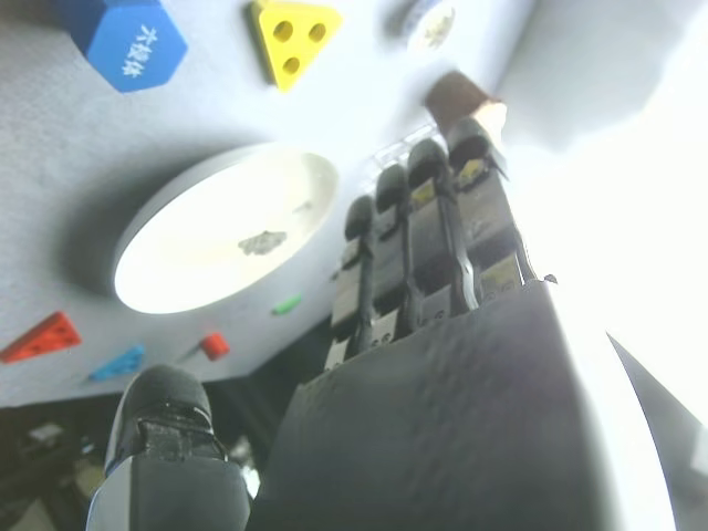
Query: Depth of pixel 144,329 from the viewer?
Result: It's 36.8 centimetres away.
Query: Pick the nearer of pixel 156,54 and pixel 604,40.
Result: I'd say pixel 156,54.
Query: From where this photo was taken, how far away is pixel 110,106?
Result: Approximately 16.6 centimetres.
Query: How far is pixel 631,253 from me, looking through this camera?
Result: I'd estimate 47.1 centimetres.
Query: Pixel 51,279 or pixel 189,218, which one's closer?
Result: Pixel 51,279 is closer to the camera.
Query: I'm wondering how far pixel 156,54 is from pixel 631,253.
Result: It comes to 53.5 centimetres.
